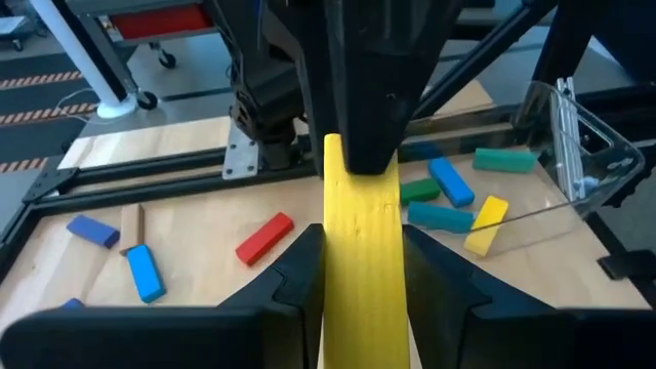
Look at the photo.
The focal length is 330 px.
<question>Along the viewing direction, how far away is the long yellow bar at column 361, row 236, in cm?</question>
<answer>9.6 cm from the camera.</answer>
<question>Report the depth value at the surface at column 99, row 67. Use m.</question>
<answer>It's 2.012 m away.</answer>
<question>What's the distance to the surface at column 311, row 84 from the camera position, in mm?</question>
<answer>Roughly 129 mm.</answer>
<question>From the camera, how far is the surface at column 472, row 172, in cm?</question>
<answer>Estimated at 46.0 cm.</answer>
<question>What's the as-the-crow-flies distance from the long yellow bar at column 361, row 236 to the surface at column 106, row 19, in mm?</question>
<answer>Just about 2626 mm.</answer>
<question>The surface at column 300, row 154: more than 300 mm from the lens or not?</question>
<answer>Yep.</answer>
